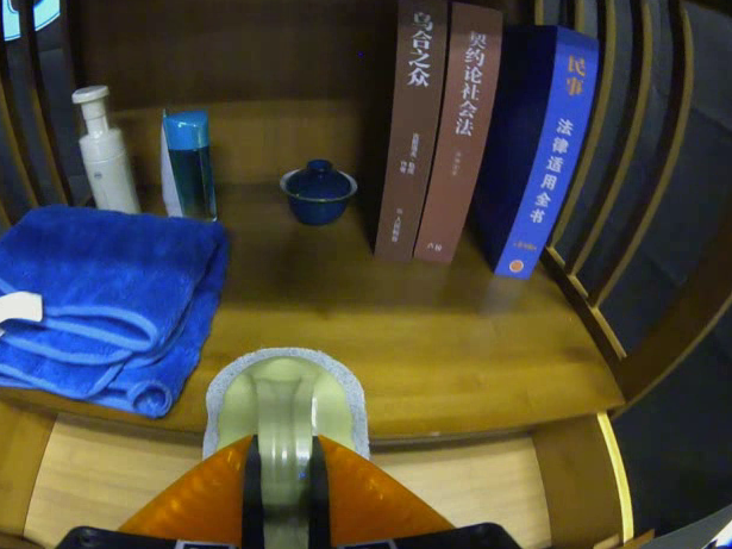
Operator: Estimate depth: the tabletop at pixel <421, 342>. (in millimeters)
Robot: About 286 millimeters.
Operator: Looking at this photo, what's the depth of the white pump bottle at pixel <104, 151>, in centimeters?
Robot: About 27.7 centimeters.
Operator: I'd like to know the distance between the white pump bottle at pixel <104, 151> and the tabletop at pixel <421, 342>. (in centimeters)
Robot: About 33.1 centimeters.
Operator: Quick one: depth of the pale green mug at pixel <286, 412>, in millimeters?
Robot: About 132 millimeters.
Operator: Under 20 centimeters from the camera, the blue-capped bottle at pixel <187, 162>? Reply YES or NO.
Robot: NO.
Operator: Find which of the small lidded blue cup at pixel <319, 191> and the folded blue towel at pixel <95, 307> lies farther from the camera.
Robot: The small lidded blue cup.
